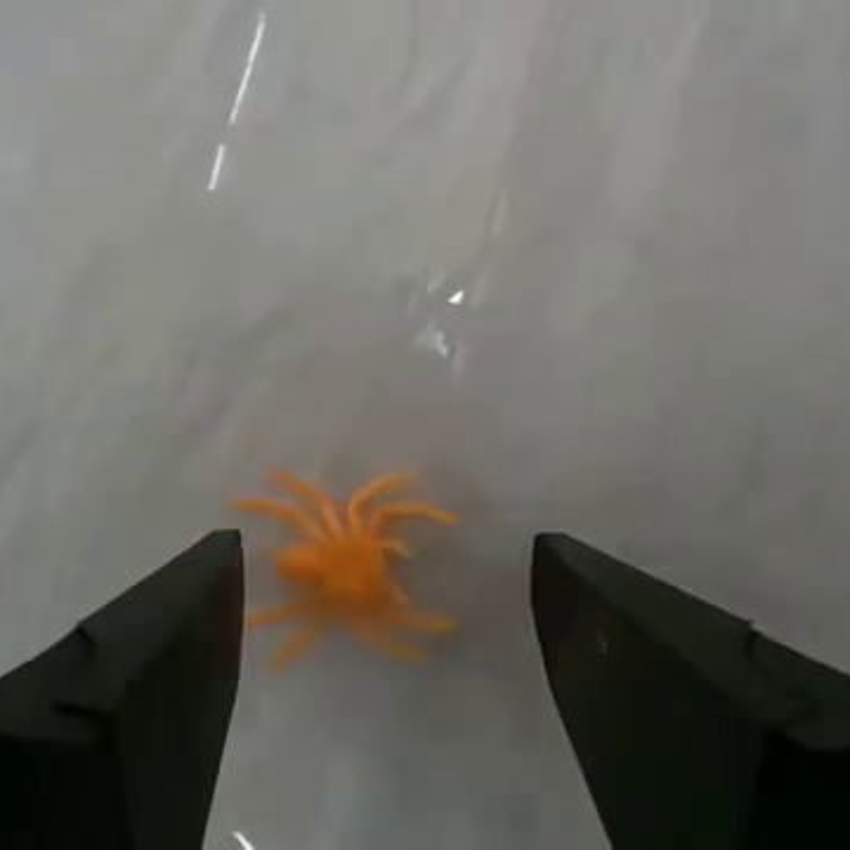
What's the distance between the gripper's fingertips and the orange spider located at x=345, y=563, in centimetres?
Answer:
Around 0.7 cm, I'd say.
